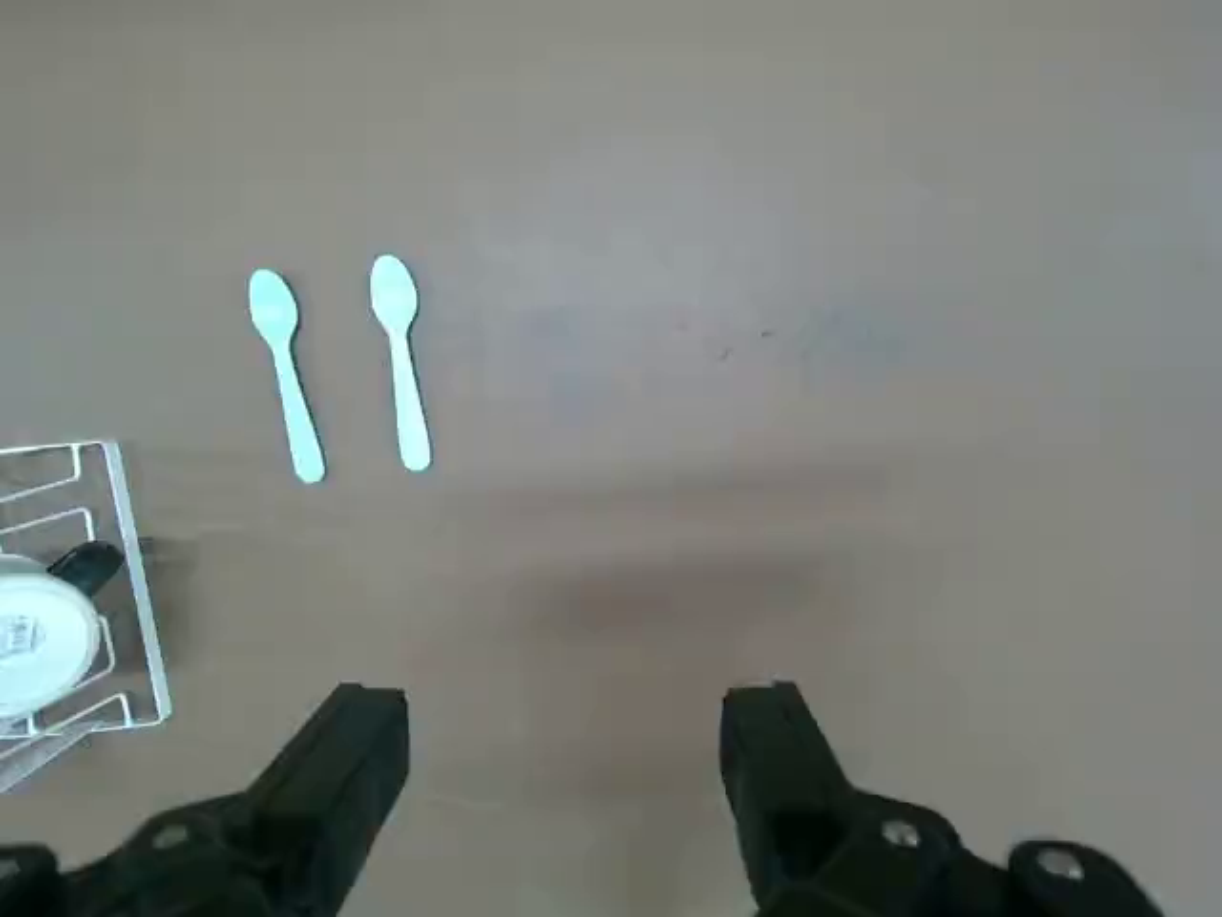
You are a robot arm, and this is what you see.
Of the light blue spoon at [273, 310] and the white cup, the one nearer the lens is the white cup.
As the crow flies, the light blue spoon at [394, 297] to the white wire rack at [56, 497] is 0.31 m.
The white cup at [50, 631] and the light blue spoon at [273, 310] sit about 0.25 m from each other.
